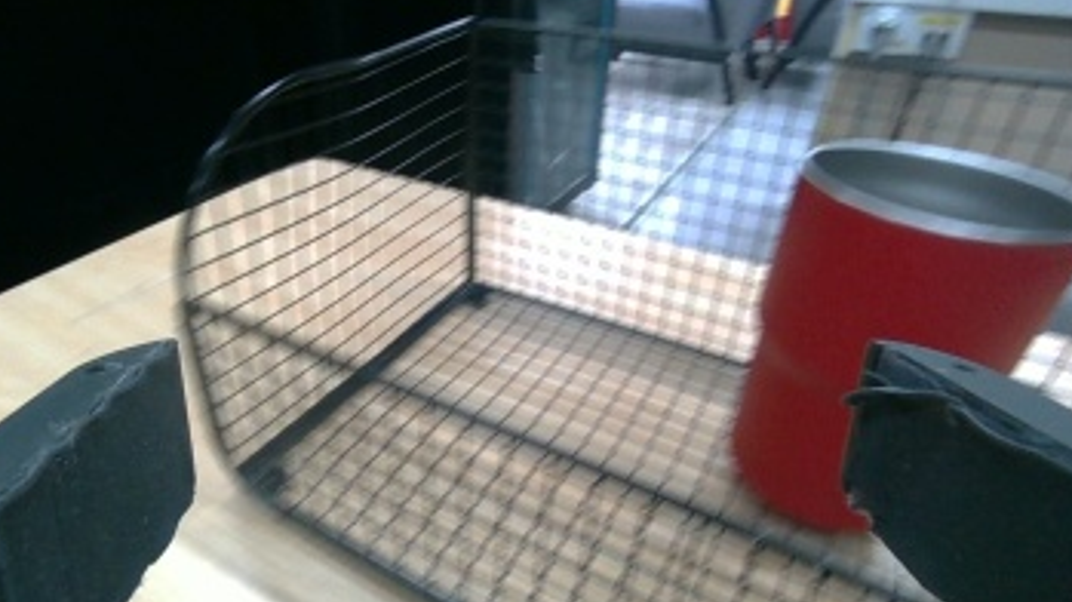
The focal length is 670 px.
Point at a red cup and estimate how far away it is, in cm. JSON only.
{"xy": [910, 320], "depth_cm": 20.1}
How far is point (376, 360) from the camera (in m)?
0.365
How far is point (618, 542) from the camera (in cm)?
26.8
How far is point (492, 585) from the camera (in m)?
0.252
